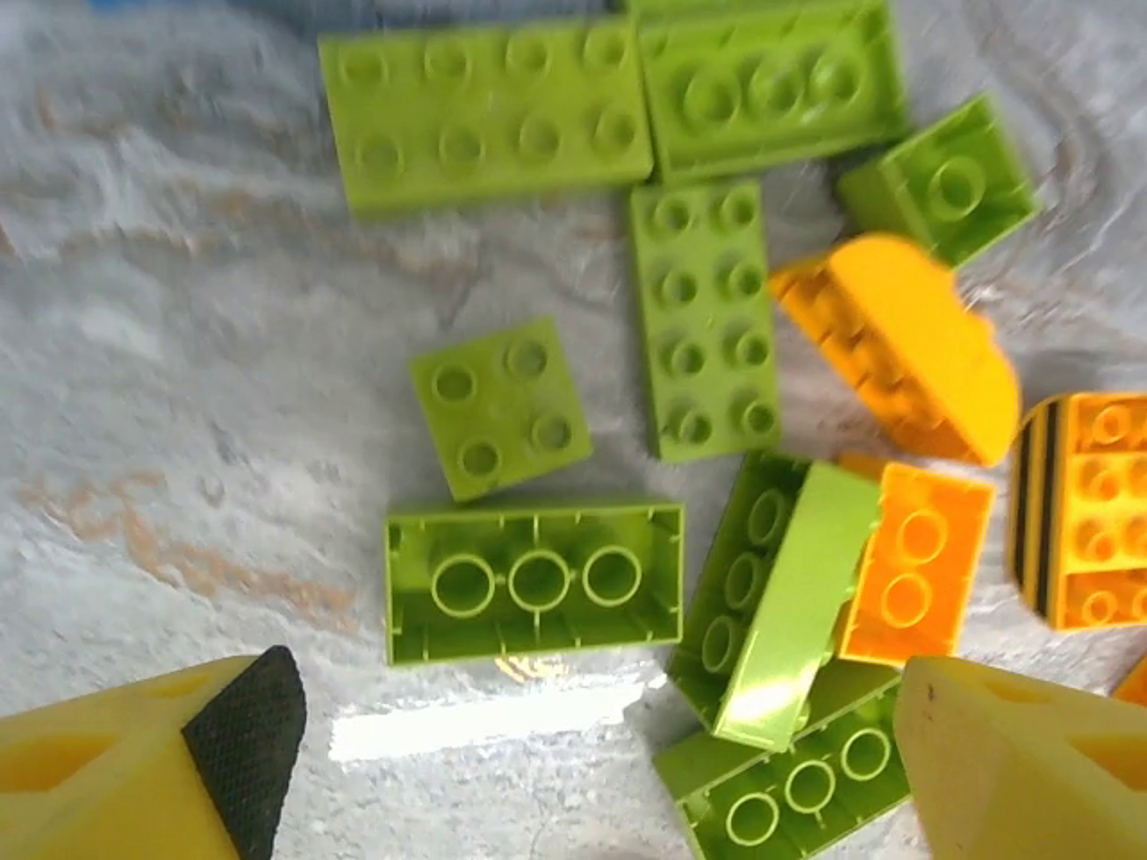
Question: What would a ruler say the upturned green brick is, lengthwise?
Answer: 6.5 centimeters

Question: How wide is the upturned green brick where the fingers would close on it?
Answer: 3.1 centimeters

